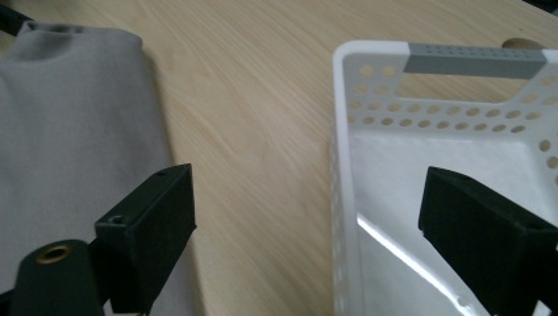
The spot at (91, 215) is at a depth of 15.8 centimeters.
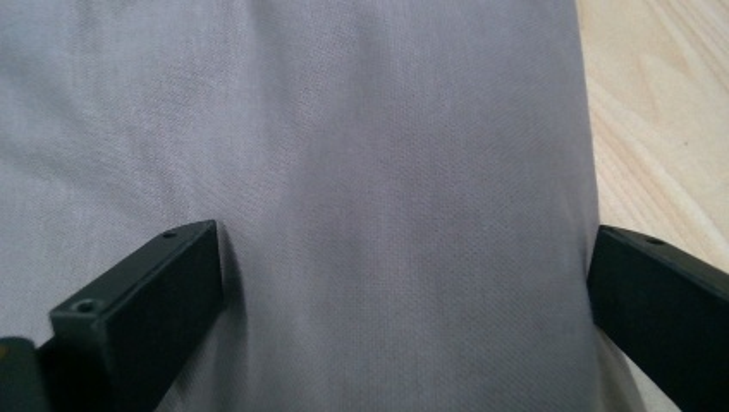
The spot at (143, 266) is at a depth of 6.3 centimeters.
